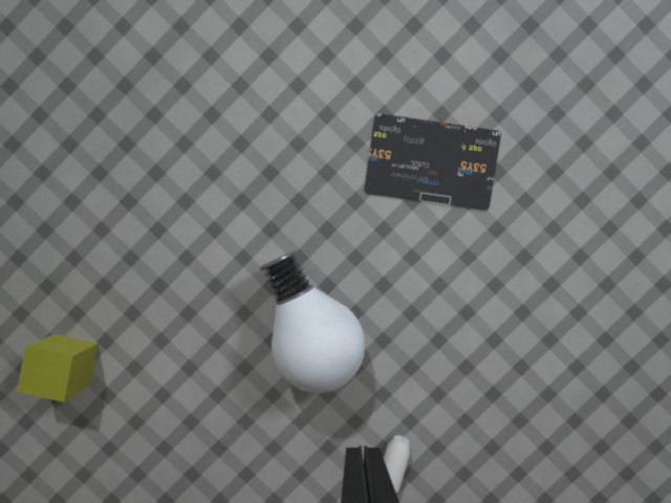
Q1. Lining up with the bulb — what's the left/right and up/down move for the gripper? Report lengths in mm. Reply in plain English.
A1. Approximately 22 mm to the left and 17 mm up.

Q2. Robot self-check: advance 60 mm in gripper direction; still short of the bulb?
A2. yes

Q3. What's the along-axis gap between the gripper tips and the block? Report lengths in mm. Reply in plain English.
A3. I'd say 135 mm.

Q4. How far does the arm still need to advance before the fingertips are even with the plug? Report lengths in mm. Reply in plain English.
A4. It's 147 mm.

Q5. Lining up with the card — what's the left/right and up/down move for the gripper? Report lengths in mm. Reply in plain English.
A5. 57 mm to the right and 119 mm up should do it.

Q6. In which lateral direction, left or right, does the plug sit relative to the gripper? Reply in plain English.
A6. Right!

